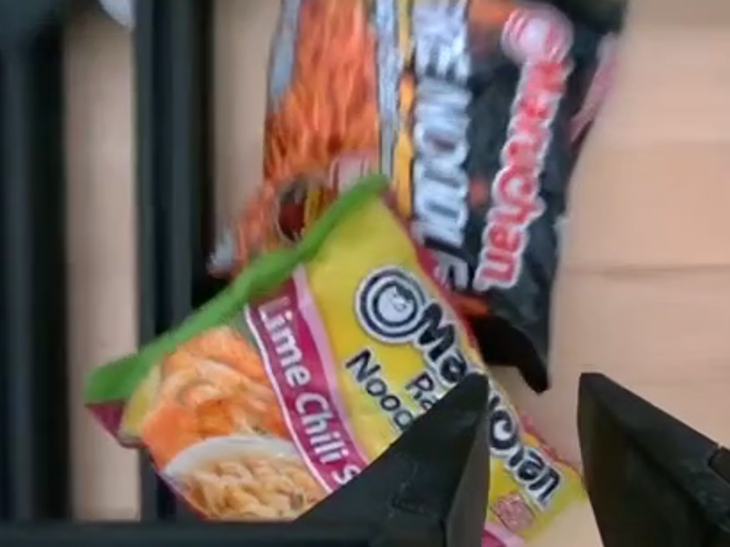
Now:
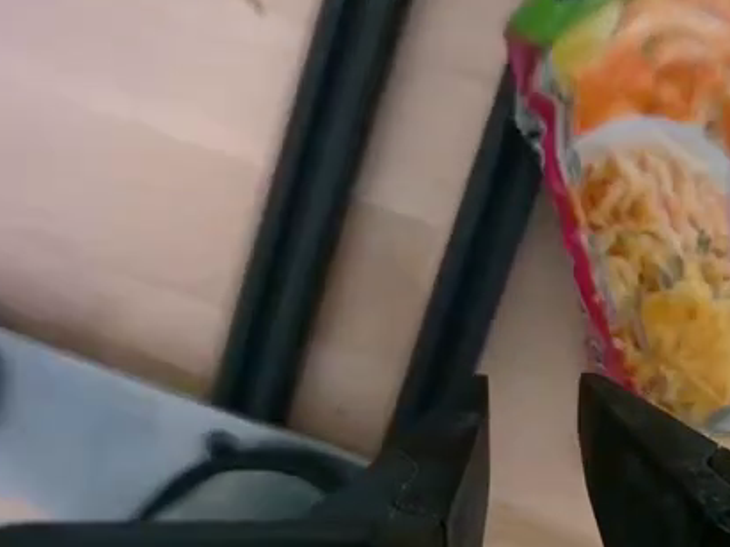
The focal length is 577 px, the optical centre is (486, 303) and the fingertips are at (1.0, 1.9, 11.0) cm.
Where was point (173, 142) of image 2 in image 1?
out of view
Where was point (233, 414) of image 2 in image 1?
out of view
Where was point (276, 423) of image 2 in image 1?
out of view
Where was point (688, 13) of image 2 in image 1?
[201, 364]
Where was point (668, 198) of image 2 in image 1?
[250, 485]
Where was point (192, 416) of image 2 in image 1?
out of view
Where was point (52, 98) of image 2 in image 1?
out of view
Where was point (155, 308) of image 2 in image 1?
out of view
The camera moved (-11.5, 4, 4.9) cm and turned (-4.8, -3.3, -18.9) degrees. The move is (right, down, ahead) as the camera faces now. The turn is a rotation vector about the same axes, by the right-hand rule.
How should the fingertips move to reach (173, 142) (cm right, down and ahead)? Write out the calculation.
In image 1: out of view, so can't triangulate
Depth by eye ≈ 17.2 cm
Right of the camera = (x − centre x) × depth ÷ focal length = (173 − 486) × 17.2 ÷ 577 = -9.3 cm
Down from the camera = (y − centre y) × depth ÷ focal length = (142 − 303) × 17.2 ÷ 577 = -4.8 cm
From the fingertips = (right, down, depth) − fingertips = (-9.3, -4.8, 17.2) − (1.0, 1.9, 11.0) = (-10.3, -6.7, 6.2) cm
Between the fingers? no
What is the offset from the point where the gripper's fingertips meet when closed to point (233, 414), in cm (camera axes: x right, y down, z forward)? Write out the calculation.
In image 1: out of view, so can't triangulate
Depth by eye ≈ 16.6 cm
Right of the camera = (x − centre x) × depth ÷ focal length = (233 − 486) × 16.6 ÷ 577 = -7.3 cm
Down from the camera = (y − centre y) × depth ÷ focal length = (414 − 303) × 16.6 ÷ 577 = 3.2 cm
From the fingertips = (right, down, depth) − fingertips = (-7.3, 3.2, 16.6) − (1.0, 1.9, 11.0) = (-8.3, 1.3, 5.6) cm
Between the fingers? no
